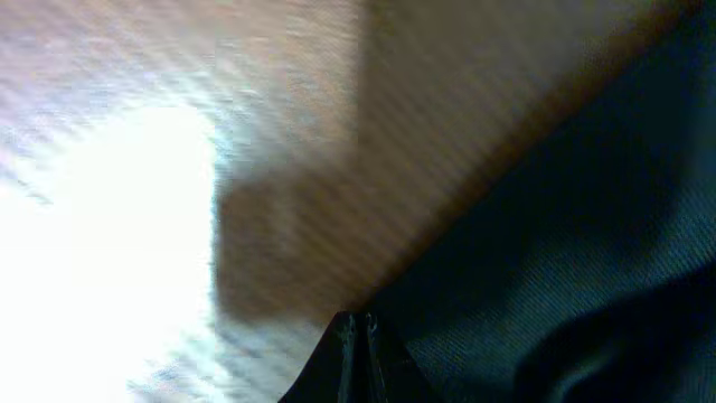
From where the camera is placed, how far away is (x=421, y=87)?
82mm

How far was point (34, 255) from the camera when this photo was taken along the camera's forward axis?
79 mm

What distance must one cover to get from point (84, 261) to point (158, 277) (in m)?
0.016

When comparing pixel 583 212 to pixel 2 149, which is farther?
pixel 583 212

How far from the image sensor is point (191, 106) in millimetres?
76

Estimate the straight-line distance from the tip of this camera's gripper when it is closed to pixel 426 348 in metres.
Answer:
0.020

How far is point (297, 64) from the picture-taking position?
0.077m

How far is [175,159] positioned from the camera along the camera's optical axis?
78mm

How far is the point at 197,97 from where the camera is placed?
0.247ft

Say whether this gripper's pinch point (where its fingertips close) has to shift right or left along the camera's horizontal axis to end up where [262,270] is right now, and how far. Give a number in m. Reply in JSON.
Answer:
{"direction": "left", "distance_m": 0.023}

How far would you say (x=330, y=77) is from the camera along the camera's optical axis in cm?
7.8

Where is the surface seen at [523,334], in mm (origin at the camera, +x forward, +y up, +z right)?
(101, -37, 45)

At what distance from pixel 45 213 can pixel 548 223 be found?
0.118m

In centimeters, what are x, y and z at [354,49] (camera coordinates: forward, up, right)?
(7.8, 3.3, -0.1)

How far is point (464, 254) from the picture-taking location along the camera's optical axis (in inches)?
3.75

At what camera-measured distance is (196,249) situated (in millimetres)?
84

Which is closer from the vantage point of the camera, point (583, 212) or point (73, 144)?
point (73, 144)

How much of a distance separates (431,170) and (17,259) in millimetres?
95

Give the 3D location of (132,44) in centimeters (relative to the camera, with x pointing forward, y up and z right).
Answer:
(7.1, 3.1, -4.5)

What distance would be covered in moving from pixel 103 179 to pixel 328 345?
0.194 ft

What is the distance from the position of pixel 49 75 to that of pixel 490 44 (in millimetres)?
92

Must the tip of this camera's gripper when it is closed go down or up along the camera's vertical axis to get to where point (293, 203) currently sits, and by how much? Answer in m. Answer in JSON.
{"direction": "up", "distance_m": 0.034}

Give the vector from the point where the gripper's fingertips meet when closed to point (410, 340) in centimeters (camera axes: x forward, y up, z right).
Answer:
(0.1, -0.3, 1.4)

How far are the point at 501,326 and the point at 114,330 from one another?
99 millimetres

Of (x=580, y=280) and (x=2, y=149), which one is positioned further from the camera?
(x=580, y=280)
